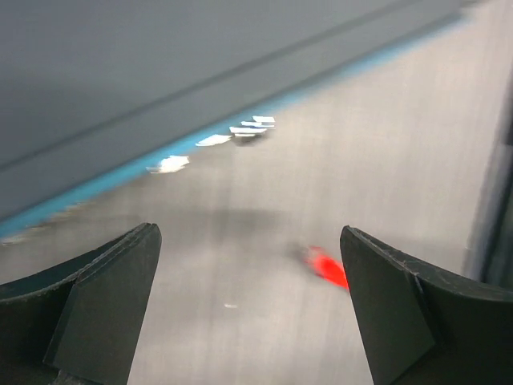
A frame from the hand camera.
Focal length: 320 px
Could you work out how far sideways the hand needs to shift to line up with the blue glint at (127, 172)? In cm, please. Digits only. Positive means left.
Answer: 4.6
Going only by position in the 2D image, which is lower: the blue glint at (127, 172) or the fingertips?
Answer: the fingertips
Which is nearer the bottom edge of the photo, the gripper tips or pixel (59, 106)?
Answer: the gripper tips
